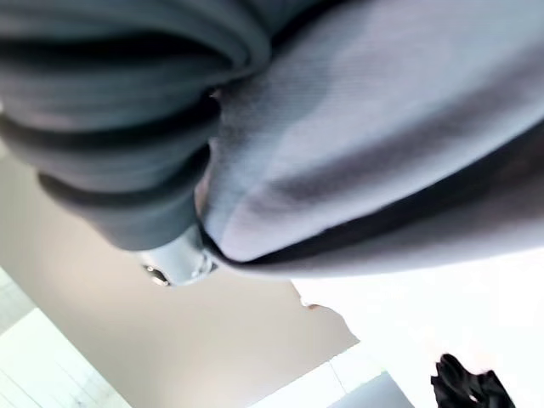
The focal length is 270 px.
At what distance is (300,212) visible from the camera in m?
0.10

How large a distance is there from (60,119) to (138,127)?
1.6cm

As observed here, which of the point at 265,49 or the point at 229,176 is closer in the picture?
the point at 265,49

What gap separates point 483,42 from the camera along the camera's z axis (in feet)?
0.23

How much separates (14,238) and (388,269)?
1.72 meters

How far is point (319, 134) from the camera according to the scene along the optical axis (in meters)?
0.10

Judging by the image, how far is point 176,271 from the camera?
0.13 metres

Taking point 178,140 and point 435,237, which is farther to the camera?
point 435,237

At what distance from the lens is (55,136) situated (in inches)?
2.50

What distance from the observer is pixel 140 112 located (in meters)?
0.06

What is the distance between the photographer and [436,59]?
7.4 cm

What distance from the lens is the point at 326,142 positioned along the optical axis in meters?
0.09

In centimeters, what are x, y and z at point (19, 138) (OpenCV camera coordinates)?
(-5.8, -1.9, 6.4)

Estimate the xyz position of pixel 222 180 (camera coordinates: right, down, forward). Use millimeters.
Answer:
(-14, -14, 104)

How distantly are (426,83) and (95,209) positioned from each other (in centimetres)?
10.4

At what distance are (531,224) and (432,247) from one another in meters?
0.03

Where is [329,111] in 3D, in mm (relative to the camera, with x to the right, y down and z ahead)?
(27, -41, 104)

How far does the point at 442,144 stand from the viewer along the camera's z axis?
86 millimetres

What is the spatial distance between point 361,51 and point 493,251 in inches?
3.57

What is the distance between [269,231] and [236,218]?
0.01 m

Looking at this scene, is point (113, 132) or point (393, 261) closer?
point (113, 132)
